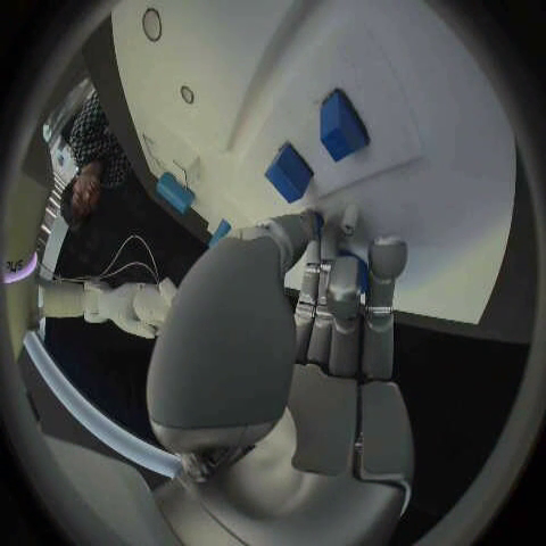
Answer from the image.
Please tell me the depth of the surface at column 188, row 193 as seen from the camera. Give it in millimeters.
About 210mm from the camera.
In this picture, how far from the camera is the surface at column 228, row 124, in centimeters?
Roughly 8.1cm.
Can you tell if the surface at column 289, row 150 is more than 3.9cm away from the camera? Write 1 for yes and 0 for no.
1
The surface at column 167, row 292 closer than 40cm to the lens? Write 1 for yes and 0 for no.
1
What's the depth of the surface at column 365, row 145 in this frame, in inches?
It's 2.1in away.
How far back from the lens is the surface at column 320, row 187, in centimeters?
The camera is 8.8cm from the surface at column 320, row 187.
